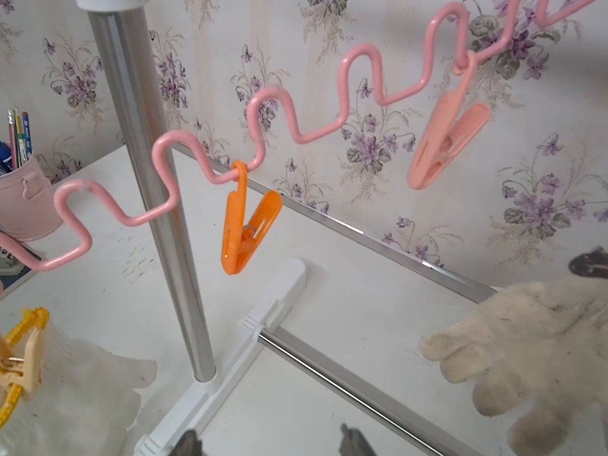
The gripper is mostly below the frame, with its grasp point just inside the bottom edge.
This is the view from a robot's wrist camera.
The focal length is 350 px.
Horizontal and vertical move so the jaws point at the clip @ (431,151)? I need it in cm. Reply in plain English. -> The move is 10.0 centimeters right and 4.4 centimeters up.
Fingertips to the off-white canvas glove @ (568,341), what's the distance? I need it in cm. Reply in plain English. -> Approximately 26.4 centimeters.
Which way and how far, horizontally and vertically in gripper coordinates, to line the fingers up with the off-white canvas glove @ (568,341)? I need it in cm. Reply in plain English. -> The in-plane displacement from the gripper axis to the off-white canvas glove @ (568,341) amounts to 21.5 centimeters right and 7.6 centimeters down.
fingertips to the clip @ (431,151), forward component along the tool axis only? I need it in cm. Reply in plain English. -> 15.3 centimeters in the pointing direction.
